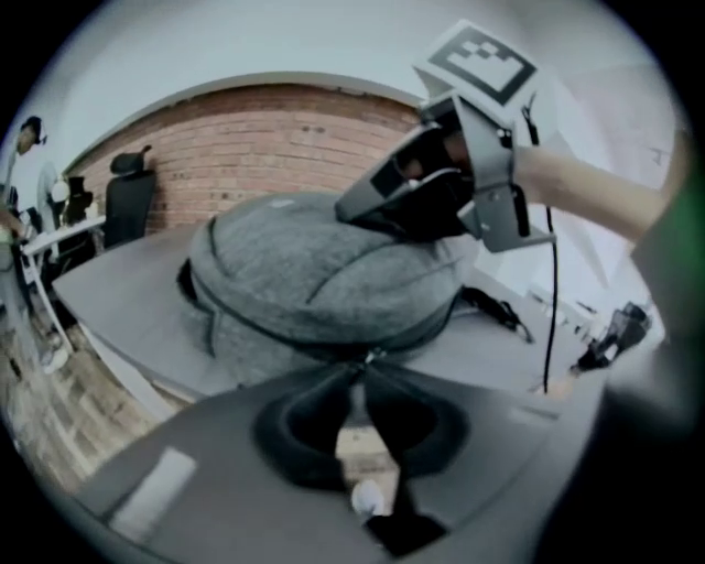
Distance to pixel (500, 234) exceeds distance to pixel (478, 184) by how much in inches?
0.8 inches.
Camera distance of pixel (334, 169)?
(A) 27.0 inches (B) 38.6 inches
(A)
How far does pixel (380, 225) lie from the point of view of this shot?
(A) 13.9 inches (B) 8.9 inches (C) 3.7 inches (D) 5.7 inches
(D)
